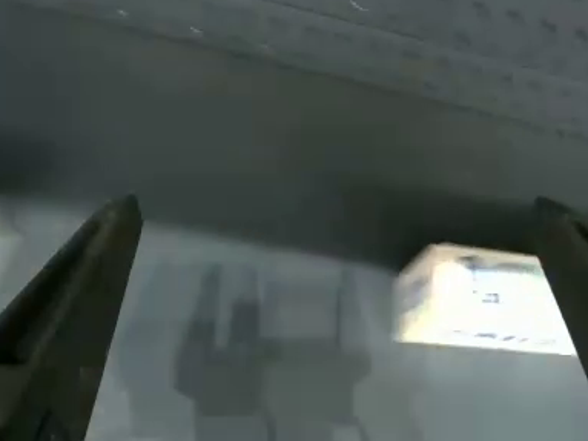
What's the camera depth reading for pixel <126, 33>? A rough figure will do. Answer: 35 cm
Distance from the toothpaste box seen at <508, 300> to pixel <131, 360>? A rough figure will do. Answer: 19 cm
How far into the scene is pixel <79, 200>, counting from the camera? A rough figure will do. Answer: 29 cm
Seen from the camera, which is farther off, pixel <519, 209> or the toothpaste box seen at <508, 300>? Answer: pixel <519, 209>
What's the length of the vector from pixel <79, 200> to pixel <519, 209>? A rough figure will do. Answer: 28 cm
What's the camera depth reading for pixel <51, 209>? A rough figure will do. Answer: 29 cm
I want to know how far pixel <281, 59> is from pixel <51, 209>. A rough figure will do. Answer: 18 cm
